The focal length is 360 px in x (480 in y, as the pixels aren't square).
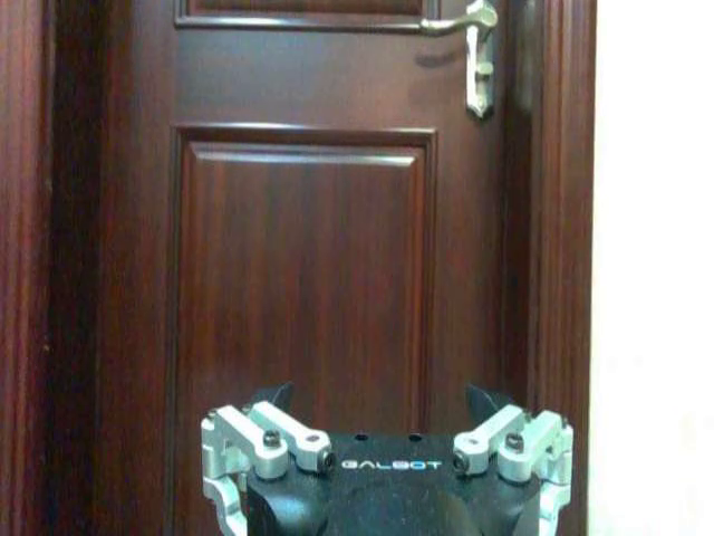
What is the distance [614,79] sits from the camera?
515 millimetres

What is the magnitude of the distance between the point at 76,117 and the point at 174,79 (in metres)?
0.15

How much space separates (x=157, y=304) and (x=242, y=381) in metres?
0.17

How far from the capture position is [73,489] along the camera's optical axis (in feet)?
1.84

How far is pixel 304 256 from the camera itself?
614 mm

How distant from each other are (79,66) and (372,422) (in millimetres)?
631

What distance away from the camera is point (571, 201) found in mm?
489

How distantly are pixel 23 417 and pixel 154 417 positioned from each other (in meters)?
0.16

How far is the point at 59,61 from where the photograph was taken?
529mm

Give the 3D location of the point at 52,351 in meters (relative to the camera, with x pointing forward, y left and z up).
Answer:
(0.524, 0.455, -0.088)

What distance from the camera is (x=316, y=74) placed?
0.62 metres

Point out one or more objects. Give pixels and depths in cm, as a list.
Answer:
- door [301, 280]: 61.3 cm

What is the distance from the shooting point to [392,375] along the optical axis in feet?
2.00

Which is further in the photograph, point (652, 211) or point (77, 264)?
point (77, 264)

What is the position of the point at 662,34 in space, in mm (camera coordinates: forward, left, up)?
(516, -424, 253)

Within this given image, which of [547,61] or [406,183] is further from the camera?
[406,183]

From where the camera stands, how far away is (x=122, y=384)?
607 mm
